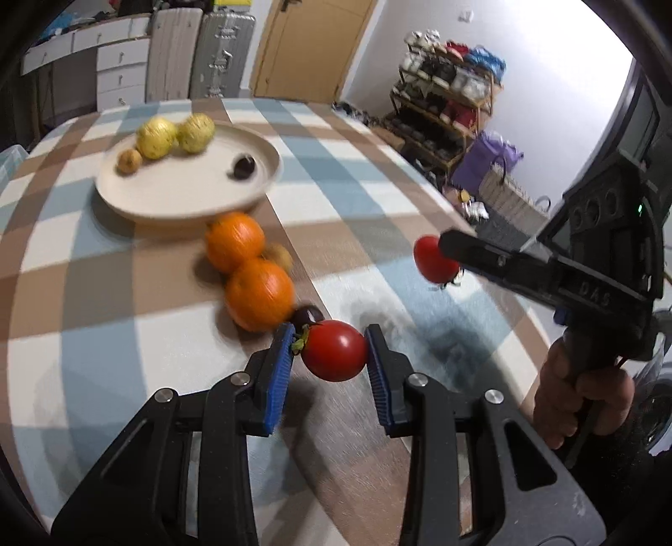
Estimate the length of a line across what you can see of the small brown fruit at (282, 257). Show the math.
Real span ≈ 2.2 cm
Endpoints: (266, 247), (292, 264)
Apparent span = √((292 - 266)² + (264 - 247)²) = 31 px
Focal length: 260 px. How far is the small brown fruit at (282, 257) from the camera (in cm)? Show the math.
Distance from the camera = focal length · real span / apparent span = 260 · 2.2 / 31 = 18.5 cm
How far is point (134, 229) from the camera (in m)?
0.171
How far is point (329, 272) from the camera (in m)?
0.210
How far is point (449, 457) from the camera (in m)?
0.044
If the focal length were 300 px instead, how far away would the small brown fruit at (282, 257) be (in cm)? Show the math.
Distance from the camera = focal length · real span / apparent span = 300 · 2.2 / 31 = 21.3 cm
